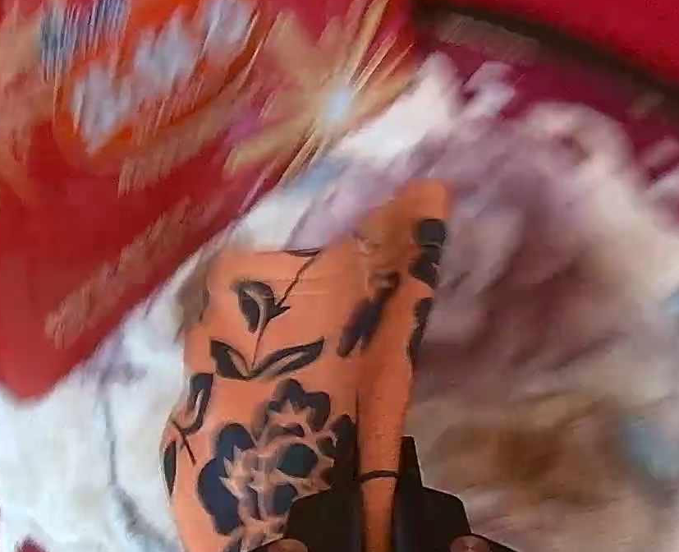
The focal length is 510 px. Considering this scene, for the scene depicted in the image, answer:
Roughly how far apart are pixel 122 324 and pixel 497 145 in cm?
20.0

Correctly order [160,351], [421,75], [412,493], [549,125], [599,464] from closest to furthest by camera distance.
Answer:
1. [412,493]
2. [599,464]
3. [160,351]
4. [549,125]
5. [421,75]

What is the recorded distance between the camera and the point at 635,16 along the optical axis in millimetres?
245

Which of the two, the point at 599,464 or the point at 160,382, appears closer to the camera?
the point at 599,464

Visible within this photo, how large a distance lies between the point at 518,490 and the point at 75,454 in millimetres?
184

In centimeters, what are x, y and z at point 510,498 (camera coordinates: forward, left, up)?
(15.1, -5.8, -7.5)

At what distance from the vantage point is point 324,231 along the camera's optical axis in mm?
225

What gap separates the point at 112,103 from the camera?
0.171 meters

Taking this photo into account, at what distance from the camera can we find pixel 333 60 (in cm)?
23.9

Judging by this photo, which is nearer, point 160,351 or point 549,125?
point 160,351

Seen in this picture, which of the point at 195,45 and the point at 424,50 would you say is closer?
the point at 195,45

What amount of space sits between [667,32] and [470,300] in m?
0.226

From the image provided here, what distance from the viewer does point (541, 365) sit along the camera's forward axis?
0.568 feet

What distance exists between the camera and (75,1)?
13.7 centimetres

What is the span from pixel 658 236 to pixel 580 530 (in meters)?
0.130

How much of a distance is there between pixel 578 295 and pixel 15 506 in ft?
0.888

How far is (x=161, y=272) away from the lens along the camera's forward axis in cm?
23.0

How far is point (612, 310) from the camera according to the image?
17.6cm

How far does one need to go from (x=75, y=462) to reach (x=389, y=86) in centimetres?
25.2

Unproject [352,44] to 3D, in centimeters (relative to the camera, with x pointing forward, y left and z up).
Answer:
(24.2, -0.5, 12.0)

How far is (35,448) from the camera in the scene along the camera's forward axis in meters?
0.198

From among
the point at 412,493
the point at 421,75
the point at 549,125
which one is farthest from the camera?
the point at 421,75

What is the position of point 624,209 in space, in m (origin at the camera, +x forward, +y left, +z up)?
(0.200, -0.127, 0.033)
